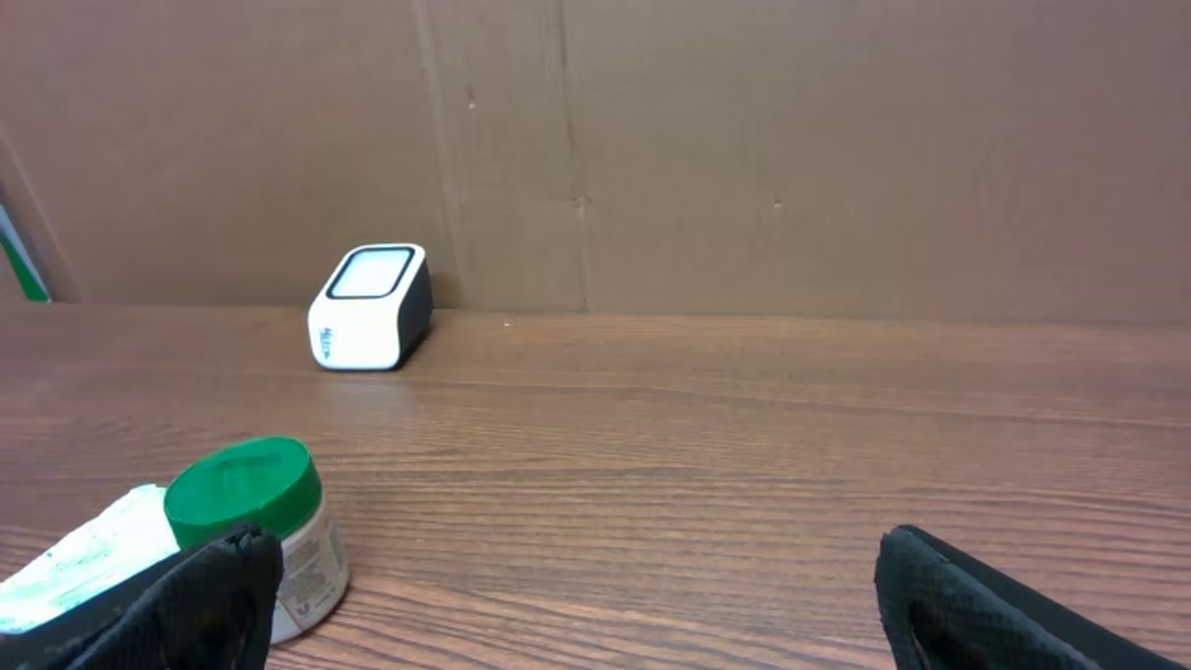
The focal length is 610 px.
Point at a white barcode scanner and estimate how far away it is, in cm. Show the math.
Position in the image: (369, 309)
Endpoints: (311, 307), (430, 307)
Size in the image = 430 - 311 = 119 px
Physical size: about 11.1 cm
Distance from the camera = focal length * physical size / size in the image = 610 * 11.1 / 119 = 56.9 cm
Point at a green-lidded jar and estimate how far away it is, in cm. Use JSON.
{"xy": [254, 484], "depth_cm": 28.6}
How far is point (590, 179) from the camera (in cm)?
59.9
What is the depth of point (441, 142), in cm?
62.1
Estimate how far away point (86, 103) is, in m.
0.726
